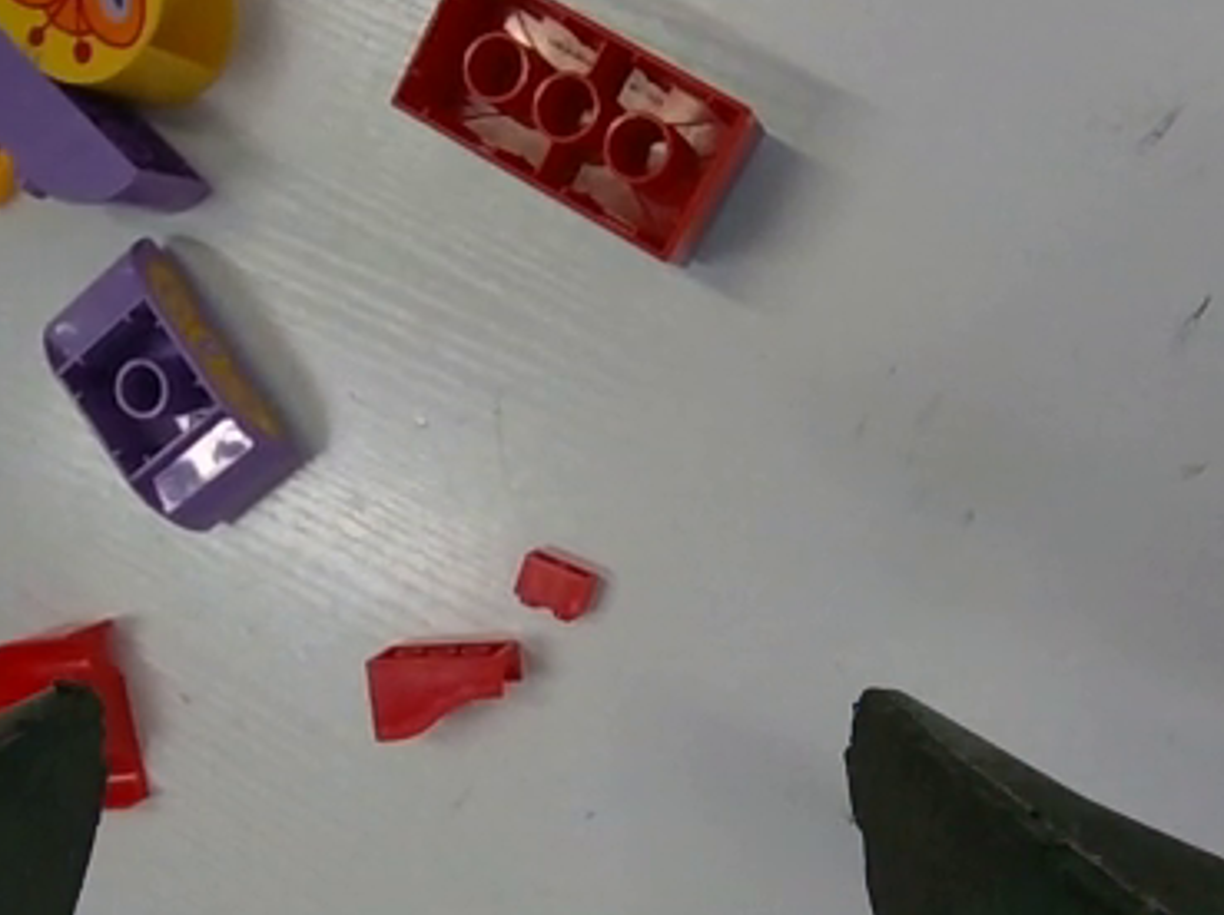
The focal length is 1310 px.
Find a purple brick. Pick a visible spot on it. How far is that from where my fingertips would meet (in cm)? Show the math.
Where the fingertips would meet: pixel (470, 715), depth ≈ 14.9 cm
Purple brick: pixel (200, 442), depth ≈ 29.3 cm
Forward = object depth - fingertip depth = 29.3 - 14.9 = 14.4 cm
Right of the fingertips ≈ -6.6 cm
Down from the fingertips ≈ -4.3 cm
Straight-line distance = √(forward² + right² + down²) = √(14.4² + (-6.6)² + (-4.3)²) = 16.4 cm
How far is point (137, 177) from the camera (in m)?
0.276
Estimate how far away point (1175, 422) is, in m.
0.253
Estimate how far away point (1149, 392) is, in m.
0.253
